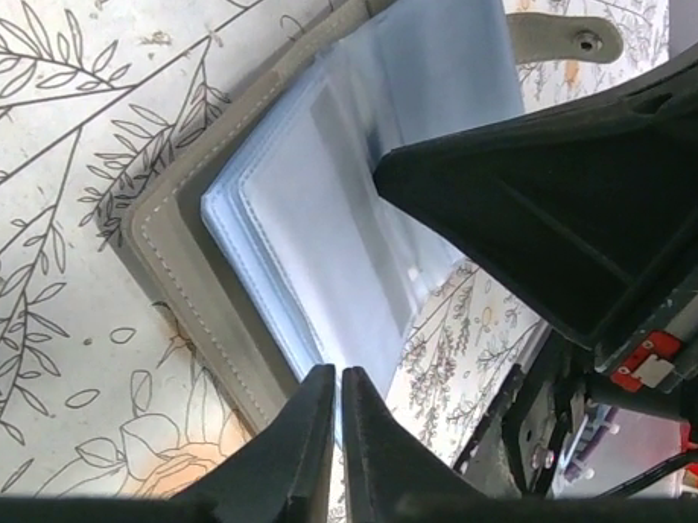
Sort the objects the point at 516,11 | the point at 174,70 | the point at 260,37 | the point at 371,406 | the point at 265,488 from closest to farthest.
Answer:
the point at 265,488
the point at 371,406
the point at 174,70
the point at 260,37
the point at 516,11

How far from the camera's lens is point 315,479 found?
0.083m

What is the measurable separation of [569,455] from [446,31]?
0.291 metres

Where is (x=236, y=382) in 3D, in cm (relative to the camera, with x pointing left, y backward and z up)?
(3.0, -17.1, -3.2)

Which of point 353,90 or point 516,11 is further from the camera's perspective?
point 516,11

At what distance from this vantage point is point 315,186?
16.9 centimetres

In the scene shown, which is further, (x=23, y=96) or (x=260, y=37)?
(x=260, y=37)

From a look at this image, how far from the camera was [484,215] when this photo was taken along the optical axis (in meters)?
0.187

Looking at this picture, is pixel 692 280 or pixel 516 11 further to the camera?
pixel 516 11

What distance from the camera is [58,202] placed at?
12.7 centimetres

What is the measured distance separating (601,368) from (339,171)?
88 mm

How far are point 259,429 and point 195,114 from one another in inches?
3.36

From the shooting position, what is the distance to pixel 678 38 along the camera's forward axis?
21.76 inches

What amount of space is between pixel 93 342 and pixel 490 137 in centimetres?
11.3

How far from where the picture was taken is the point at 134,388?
0.479 feet

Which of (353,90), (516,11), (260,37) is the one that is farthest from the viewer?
(516,11)

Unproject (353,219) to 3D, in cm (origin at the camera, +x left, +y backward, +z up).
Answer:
(-0.1, -18.8, 1.2)

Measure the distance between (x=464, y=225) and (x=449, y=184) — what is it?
13 mm

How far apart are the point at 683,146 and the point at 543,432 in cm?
21.9

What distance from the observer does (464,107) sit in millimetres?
229

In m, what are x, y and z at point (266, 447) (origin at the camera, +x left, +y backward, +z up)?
(0.012, -0.093, -0.027)

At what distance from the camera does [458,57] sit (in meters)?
0.223

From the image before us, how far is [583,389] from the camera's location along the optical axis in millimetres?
365
